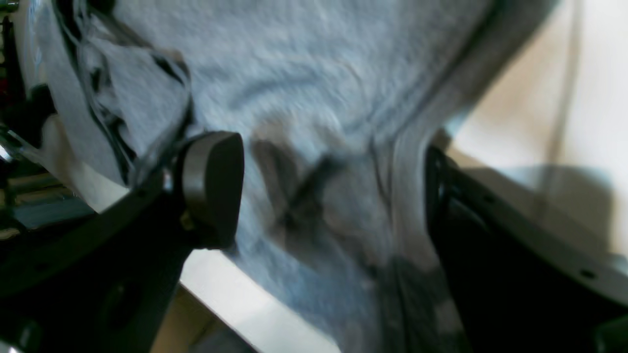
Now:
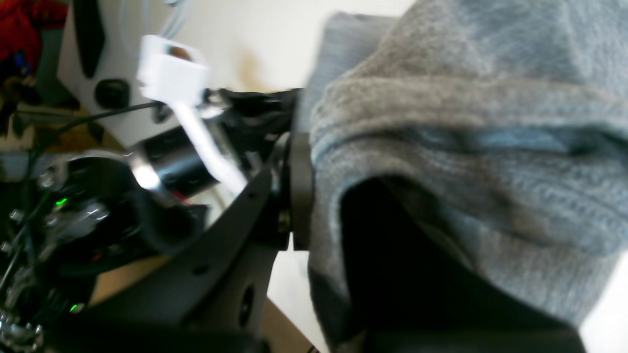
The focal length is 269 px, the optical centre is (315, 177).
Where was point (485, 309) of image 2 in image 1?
on the gripper
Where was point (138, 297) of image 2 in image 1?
on the gripper
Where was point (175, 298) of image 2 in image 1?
on the gripper
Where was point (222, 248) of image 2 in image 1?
on the gripper
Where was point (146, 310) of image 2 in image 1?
on the gripper
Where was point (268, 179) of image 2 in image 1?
on the gripper
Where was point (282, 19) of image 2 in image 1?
out of view
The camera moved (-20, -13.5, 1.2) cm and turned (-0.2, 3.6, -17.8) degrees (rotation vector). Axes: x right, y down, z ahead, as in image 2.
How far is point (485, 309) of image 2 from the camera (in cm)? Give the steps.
Match in image 1: it moves with the camera, so can't triangulate
Depth ≈ 4.9 cm
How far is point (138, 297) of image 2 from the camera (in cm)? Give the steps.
Match in image 1: it moves with the camera, so can't triangulate
Depth ≈ 5.0 cm
